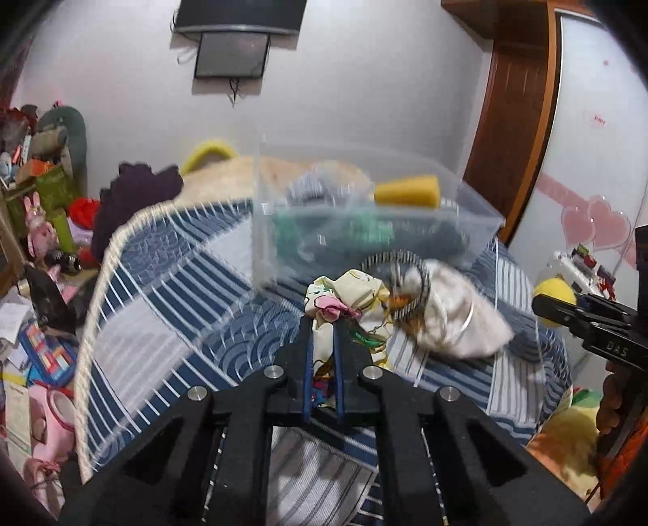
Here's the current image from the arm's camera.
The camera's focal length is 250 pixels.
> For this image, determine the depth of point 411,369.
6.2in
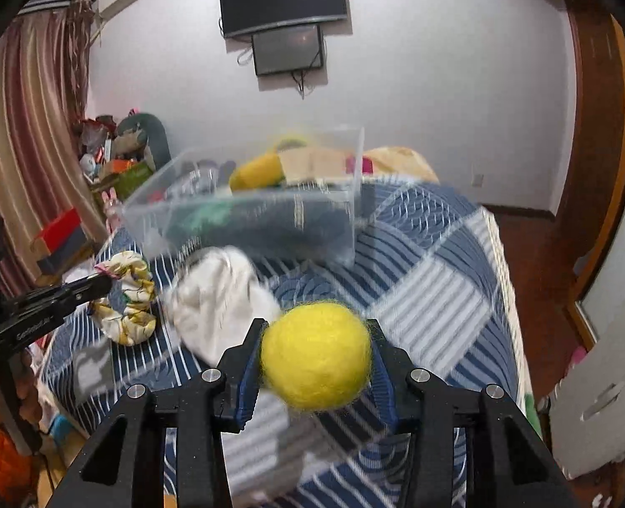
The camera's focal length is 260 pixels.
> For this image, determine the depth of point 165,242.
8.6in
